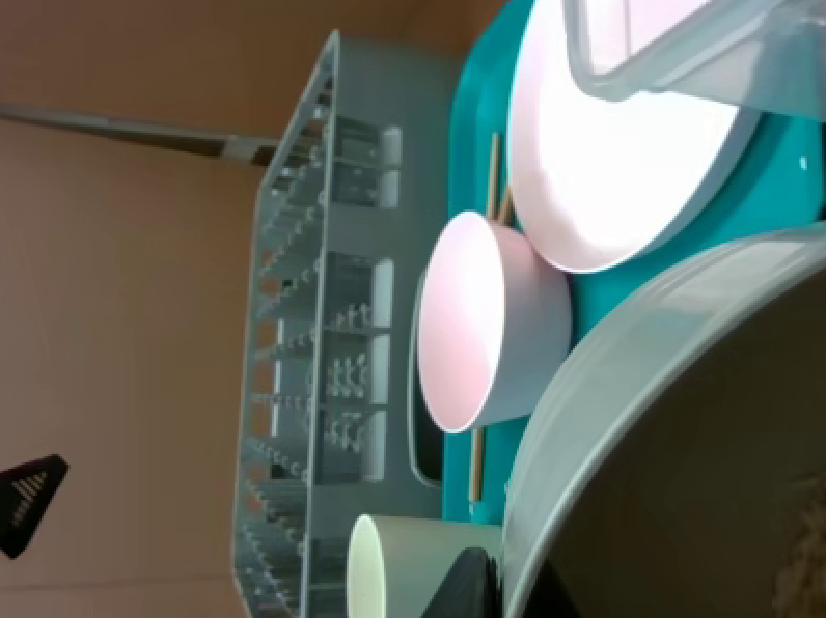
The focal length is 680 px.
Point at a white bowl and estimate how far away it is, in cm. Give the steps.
Location: (509, 289)
Opposite edges: (493, 225), (493, 422)
Size in pixels = 422 − 225 = 197 px
Actual size ≈ 9.7 cm
Depth = focal length × actual size ÷ size in pixels = 680 × 9.7 ÷ 197 = 33.5 cm
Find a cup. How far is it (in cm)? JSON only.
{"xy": [403, 548], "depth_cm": 34.3}
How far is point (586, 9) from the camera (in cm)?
16.3
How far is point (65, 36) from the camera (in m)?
0.708
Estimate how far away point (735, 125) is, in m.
0.227
